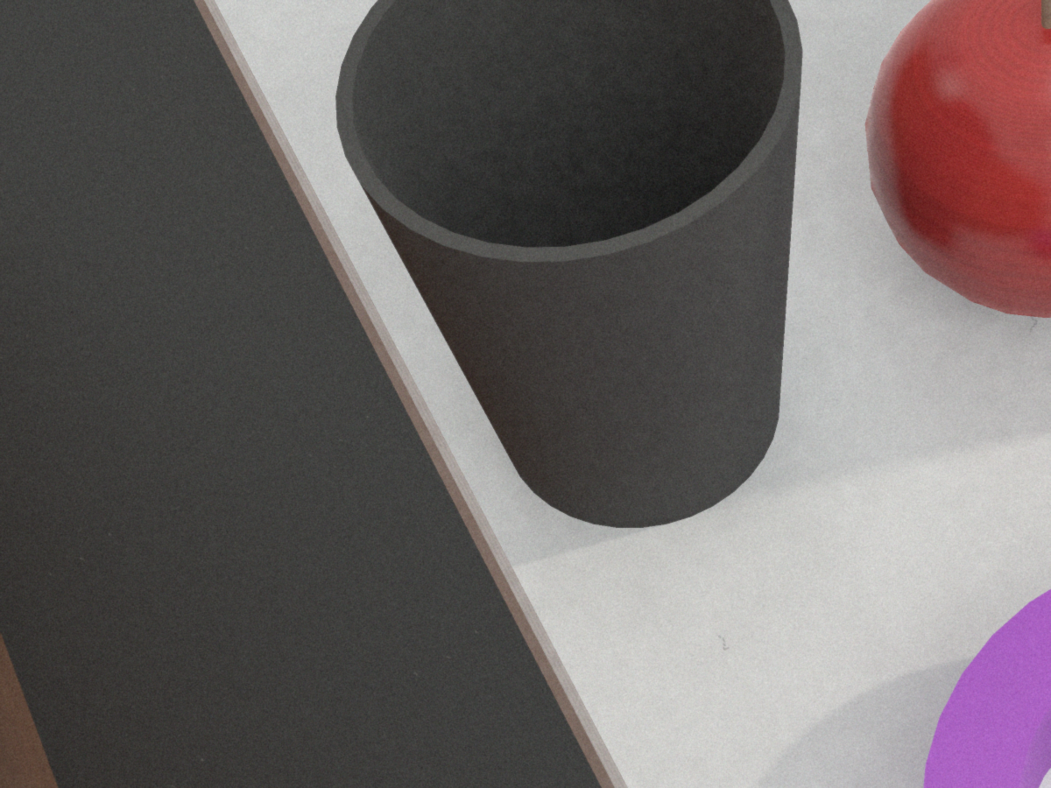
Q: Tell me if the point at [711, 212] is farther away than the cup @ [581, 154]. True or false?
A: False
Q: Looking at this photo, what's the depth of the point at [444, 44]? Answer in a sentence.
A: Along the camera's viewing axis, the point at [444, 44] is 48.7 centimeters out.
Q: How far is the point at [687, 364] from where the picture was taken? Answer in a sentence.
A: The point at [687, 364] lies at roughly 47.2 centimeters from the camera.
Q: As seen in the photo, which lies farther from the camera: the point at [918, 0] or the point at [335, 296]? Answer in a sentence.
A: Of the point at [918, 0] and the point at [335, 296], the one sitting further away is the point at [335, 296].
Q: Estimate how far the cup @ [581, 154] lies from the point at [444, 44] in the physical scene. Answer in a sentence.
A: A straight line from the point at [444, 44] to the cup @ [581, 154] would be 4.6 centimeters long.
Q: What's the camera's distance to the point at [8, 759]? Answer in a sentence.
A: The point at [8, 759] appears at a camera distance of 136.4 centimeters.
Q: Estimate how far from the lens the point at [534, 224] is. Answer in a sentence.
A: The point at [534, 224] appears at a camera distance of 52.9 centimeters.
